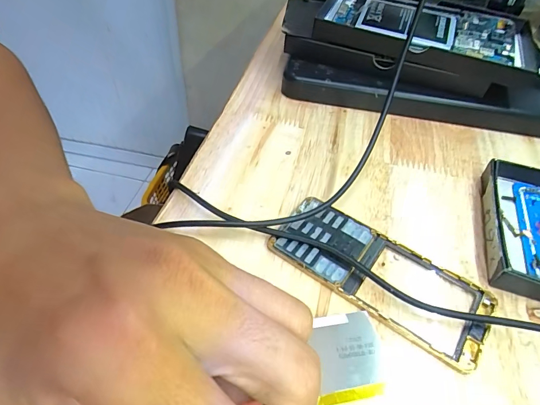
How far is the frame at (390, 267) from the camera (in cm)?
20.0
